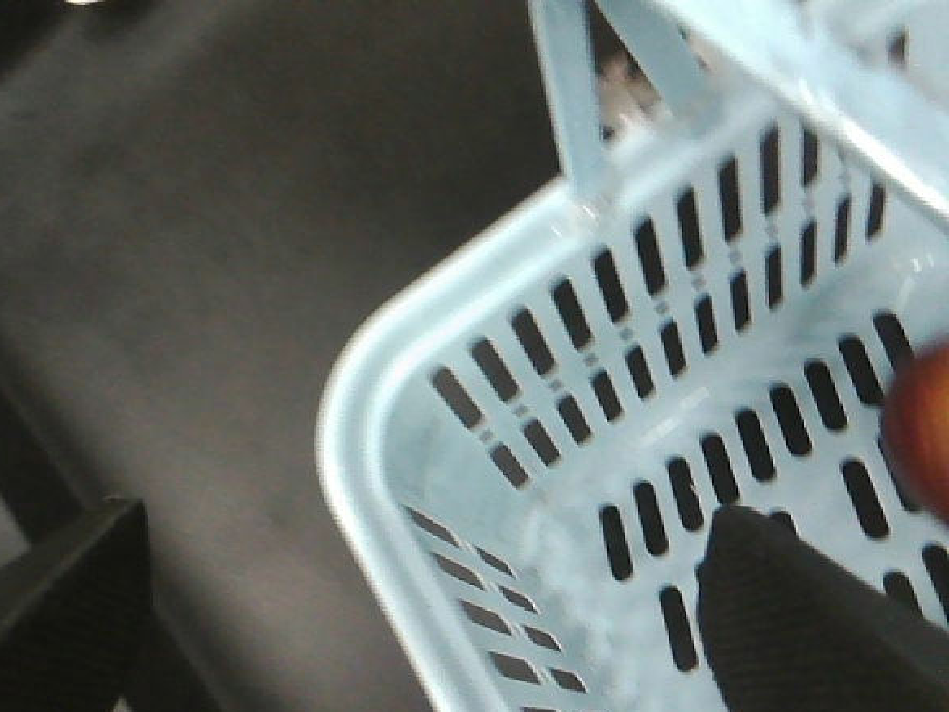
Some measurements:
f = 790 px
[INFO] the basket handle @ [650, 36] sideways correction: Right by 0.051 metres
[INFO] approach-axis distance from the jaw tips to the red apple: 0.161 metres
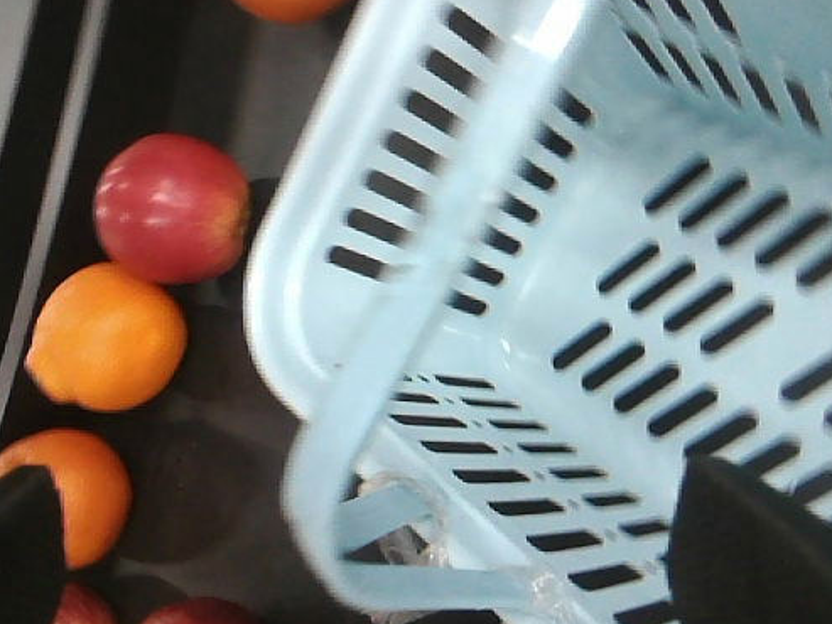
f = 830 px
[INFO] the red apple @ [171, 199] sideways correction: Left by 0.108 metres
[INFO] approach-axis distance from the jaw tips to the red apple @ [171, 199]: 0.370 metres
